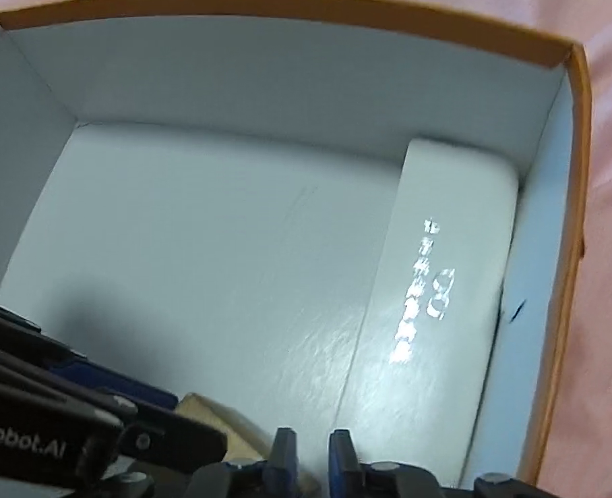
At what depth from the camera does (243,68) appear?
0.241m

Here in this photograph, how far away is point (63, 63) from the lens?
0.883 ft

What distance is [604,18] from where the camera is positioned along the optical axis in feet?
0.745

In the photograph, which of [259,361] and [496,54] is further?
[259,361]

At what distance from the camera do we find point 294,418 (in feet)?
0.755

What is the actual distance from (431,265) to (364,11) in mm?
114

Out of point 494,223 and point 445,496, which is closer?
point 445,496

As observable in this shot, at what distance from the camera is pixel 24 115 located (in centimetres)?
28.4

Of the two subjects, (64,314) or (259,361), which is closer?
(259,361)

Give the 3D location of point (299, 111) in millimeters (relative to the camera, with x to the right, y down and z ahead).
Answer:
(-4, -73, 261)

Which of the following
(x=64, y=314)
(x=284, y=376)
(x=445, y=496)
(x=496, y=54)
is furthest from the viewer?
(x=64, y=314)

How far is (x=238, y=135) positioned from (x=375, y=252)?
0.113 metres

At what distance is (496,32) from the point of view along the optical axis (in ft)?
0.559

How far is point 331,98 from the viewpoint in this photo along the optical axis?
24.2 centimetres

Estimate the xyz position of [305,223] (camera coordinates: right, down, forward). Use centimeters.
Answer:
(0.0, -1.4, 27.1)

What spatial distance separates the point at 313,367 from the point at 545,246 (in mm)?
126

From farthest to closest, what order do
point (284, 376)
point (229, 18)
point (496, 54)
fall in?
point (284, 376), point (229, 18), point (496, 54)

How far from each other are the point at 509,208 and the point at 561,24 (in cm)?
11.2

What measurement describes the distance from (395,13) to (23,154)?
0.247 m

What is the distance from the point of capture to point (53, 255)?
0.293m

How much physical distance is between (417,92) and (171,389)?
0.619ft

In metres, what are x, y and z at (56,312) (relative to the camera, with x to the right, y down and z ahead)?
(-0.151, 0.034, 0.278)

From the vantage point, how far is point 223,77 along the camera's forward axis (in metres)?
0.252
